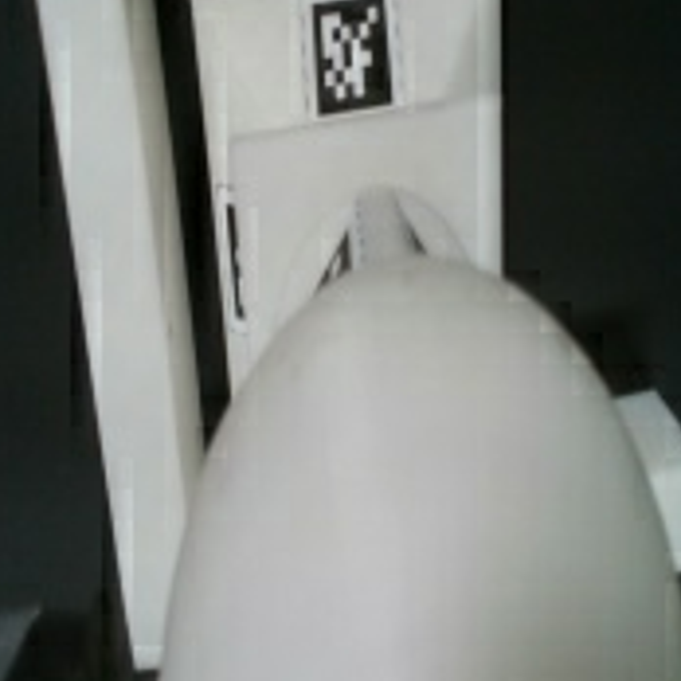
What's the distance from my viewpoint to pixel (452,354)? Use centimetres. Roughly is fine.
6 cm

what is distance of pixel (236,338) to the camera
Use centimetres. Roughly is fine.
20 cm

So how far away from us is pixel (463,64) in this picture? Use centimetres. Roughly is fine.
17 cm

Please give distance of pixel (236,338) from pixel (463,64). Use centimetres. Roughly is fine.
8 cm

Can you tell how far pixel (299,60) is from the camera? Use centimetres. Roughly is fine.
17 cm

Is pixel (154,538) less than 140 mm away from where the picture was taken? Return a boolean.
False

